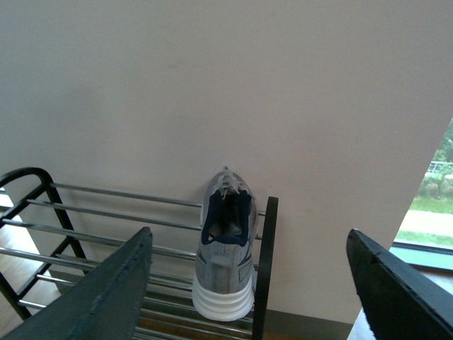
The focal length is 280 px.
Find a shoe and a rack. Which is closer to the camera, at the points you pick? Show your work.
Shoe: pixel (222, 290), depth ~ 33.9 cm
Rack: pixel (44, 195), depth ~ 64.6 cm
Comparison: 33.9 < 64.6
Closer to the camera: shoe
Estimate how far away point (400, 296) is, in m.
0.072
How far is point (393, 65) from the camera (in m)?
0.420
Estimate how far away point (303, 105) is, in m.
0.472
